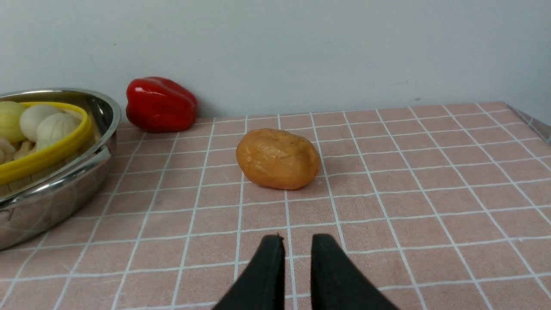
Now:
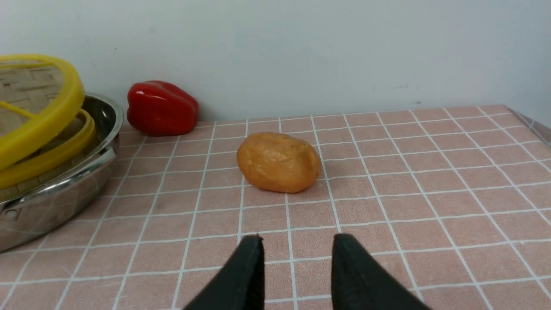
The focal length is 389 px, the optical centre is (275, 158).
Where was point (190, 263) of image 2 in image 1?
[189, 260]
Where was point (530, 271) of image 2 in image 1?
[529, 268]
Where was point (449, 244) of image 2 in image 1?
[448, 241]
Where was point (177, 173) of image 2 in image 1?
[176, 170]
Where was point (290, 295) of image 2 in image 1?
[290, 292]
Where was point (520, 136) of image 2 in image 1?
[519, 133]
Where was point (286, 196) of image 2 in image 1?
[285, 193]
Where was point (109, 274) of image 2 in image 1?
[109, 271]
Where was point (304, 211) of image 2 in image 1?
[304, 208]
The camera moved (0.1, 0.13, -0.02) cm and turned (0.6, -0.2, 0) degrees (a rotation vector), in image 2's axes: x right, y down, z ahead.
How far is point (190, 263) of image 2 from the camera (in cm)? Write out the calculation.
Same point in image 1: (189, 260)
Lens distortion: small
Corrected for the turn = (189, 260) rotated by (-0.6, 0.2, 0) degrees = (190, 264)
Shift in y = 264 − 263 = 1 px, too small to triangulate
Depth by eye ≈ 33.0 cm
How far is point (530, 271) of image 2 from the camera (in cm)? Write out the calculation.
Same point in image 1: (529, 268)
Lens distortion: small
Corrected for the turn = (529, 268) rotated by (-0.6, 0.2, 0) degrees = (532, 273)
Shift in x = 532 − 530 = 2 px, too small to triangulate
Depth by eye ≈ 30.1 cm
